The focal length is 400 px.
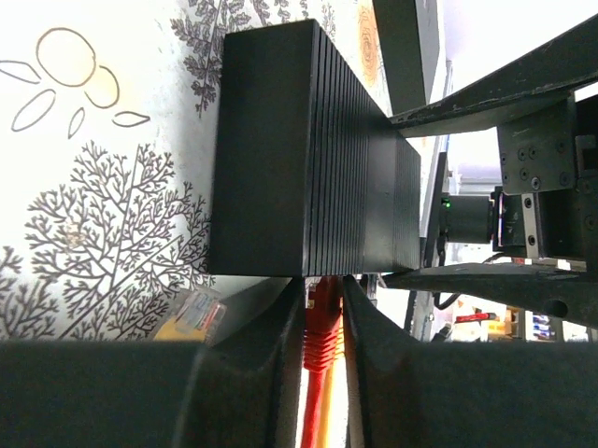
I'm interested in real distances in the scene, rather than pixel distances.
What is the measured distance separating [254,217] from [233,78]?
1.50 inches

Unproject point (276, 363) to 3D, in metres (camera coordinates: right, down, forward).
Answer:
(-0.004, 0.024, 0.069)

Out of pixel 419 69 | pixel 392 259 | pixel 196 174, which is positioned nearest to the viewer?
pixel 196 174

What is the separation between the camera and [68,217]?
75 millimetres

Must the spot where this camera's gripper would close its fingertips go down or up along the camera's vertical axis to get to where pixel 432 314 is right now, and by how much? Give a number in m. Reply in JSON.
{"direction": "down", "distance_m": 0.091}

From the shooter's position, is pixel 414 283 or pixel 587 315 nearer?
pixel 587 315

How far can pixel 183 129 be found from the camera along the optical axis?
0.100m

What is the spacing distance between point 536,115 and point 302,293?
14.6 centimetres

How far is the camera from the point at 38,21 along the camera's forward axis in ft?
0.228

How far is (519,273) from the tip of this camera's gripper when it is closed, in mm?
85

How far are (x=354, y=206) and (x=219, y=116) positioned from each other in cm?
5.1

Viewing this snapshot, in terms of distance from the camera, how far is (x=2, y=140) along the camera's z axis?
2.56 inches

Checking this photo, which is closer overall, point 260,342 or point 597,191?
point 260,342

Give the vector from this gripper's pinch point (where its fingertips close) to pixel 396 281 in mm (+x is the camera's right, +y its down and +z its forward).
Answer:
(38, 7, 42)

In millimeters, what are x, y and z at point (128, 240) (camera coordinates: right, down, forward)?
(-35, 3, 87)

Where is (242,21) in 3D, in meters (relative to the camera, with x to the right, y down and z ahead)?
(-0.017, -0.060, 0.121)

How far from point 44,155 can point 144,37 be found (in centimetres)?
3.5

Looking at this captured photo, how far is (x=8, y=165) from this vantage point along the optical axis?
0.066 metres

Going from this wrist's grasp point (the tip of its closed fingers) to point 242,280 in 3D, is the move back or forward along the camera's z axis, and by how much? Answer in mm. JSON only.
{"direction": "back", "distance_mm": 24}

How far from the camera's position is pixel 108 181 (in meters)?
0.082

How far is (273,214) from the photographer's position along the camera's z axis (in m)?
0.104

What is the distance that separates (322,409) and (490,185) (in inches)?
32.34

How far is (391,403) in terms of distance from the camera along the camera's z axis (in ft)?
0.157

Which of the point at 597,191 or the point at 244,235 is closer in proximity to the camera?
the point at 244,235

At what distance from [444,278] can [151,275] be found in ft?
0.429

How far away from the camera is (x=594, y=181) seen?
153 millimetres

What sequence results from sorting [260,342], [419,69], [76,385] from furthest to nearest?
[419,69] → [260,342] → [76,385]
